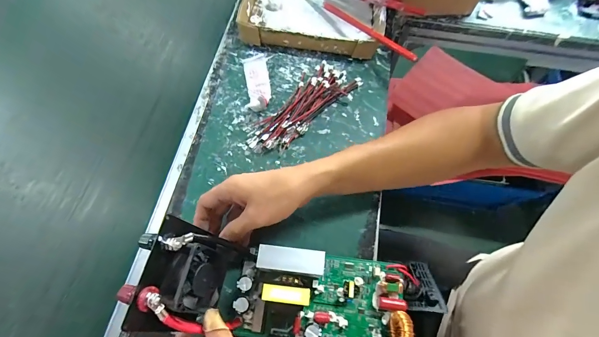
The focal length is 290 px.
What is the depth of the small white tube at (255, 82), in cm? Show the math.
Opposite edges: (254, 55), (260, 111)
Physical size ≈ 8.5 cm
Size in pixels = √((260 − 254)² + (111 − 55)²) = 56 px
Depth = focal length × physical size / size in pixels = 290 × 8.5 / 56 = 44.0 cm
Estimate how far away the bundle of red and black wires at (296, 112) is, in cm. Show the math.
Opposite edges: (252, 149), (343, 71)
Physical size ≈ 18.0 cm
Size in pixels = √((343 − 252)² + (149 − 71)²) = 120 px
Depth = focal length × physical size / size in pixels = 290 × 18.0 / 120 = 43.5 cm
